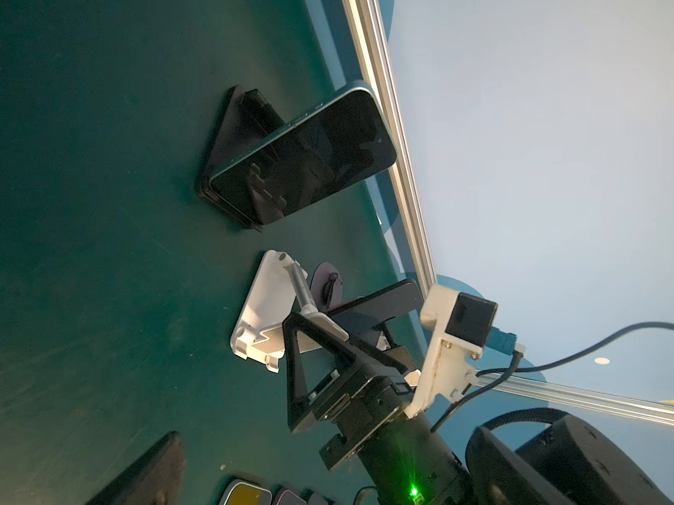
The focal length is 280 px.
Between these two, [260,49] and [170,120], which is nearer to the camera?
[170,120]

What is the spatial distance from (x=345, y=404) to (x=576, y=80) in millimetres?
423

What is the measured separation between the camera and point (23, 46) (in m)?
0.16

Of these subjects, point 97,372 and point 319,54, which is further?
point 319,54

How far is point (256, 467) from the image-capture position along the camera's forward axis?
0.29m

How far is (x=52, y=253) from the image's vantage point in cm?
16.6

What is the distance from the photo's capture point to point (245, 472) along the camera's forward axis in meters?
0.28

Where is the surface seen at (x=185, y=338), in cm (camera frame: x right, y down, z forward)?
(-13.0, 6.9, 23.2)

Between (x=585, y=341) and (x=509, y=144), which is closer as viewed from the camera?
(x=509, y=144)

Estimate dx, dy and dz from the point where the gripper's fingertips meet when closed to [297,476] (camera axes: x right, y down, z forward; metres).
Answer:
(-0.049, 0.218, 0.261)

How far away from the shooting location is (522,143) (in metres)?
0.41

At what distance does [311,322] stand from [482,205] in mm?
396

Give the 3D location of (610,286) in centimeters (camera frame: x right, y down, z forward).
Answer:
(47.1, 5.6, 50.2)

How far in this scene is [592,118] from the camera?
14.51 inches

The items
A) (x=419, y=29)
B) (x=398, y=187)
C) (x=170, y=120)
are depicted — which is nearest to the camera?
(x=170, y=120)

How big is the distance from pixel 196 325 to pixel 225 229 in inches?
3.38

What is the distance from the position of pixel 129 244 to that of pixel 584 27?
1.561ft

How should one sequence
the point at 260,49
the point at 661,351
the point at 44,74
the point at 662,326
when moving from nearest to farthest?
the point at 44,74 < the point at 260,49 < the point at 662,326 < the point at 661,351

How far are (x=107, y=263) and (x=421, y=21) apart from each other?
41.2cm

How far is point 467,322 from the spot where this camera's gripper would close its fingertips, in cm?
12.2

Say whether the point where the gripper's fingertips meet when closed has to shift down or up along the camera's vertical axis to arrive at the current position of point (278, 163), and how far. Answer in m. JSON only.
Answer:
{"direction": "up", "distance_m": 0.121}

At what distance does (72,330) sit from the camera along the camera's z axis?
171 millimetres

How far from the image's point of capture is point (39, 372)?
157 mm

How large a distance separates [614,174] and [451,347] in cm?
39.4

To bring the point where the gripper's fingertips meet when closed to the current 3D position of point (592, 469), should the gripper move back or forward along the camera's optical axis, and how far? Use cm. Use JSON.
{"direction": "forward", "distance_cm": 3.5}

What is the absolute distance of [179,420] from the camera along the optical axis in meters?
0.23

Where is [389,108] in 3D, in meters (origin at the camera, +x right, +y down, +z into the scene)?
(0.067, -0.173, 0.387)
